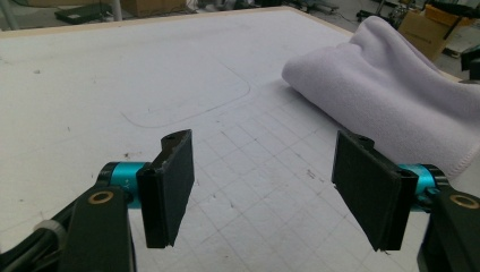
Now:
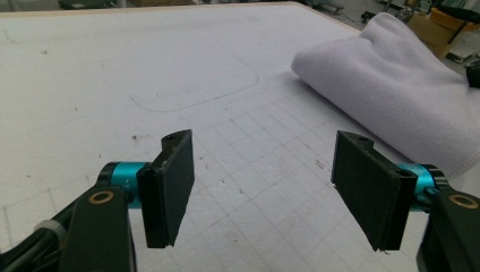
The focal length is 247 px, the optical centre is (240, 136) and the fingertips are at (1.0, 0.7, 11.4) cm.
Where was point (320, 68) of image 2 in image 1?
[309, 78]
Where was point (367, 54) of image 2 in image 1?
[356, 62]
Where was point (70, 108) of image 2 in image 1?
[63, 128]
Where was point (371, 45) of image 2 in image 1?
[361, 52]
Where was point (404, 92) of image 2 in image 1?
[390, 102]
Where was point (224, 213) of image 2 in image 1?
[215, 229]
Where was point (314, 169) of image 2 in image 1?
[305, 179]
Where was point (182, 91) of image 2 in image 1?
[174, 105]
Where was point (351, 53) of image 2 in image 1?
[340, 62]
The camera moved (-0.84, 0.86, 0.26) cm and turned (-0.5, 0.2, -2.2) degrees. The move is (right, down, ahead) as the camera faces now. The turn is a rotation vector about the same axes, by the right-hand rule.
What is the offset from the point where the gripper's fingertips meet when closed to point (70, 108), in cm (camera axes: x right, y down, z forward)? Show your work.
Match in image 1: (63, 128)
Lens distortion: small
Corrected for the turn = (63, 128) rotated by (0.5, -0.2, 2.2) degrees = (62, 119)
Disparity in y = 119 - 108 = 11 px
Pixels from centre = 119 - 136 = -17 px
Depth = (focal length · move down - pixels from centre · move ahead) / disparity = (247 · 0.86 - (-17) · 0.26) / 11 = (212.42 - (-4.42)) / 11 = 216.84 / 11 = 19.7 cm
Right of the camera = (x - centre x) · depth / focal length = (70 - 240) · 19.7 / 247 = -13.6 cm
Down from the camera = (y - centre y) · depth / focal length = (108 - 136) · 19.7 / 247 = -2.2 cm
Offset = (right, down, depth) - fingertips = (-13.6, -2.2, 19.7) - (1.0, 0.7, 11.4) = (-14.6, -2.9, 8.3) cm
If I closed now, would that point be between the fingertips? no
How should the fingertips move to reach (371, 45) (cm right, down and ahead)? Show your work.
Match in image 1: (361, 52)
Lens distortion: small
Corrected for the turn = (361, 52) rotated by (0.5, -0.2, 2.2) degrees = (363, 54)
Disparity in y = 54 - 45 = 9 px, too small to triangulate
Depth ≈ 27.9 cm
Right of the camera ≈ 15.0 cm
Down from the camera ≈ -10.3 cm
Offset = (right, down, depth) - fingertips = (15.0, -10.3, 27.9) - (1.0, 0.7, 11.4) = (14.0, -11.0, 16.5) cm
If I closed now, would that point be between the fingertips? no
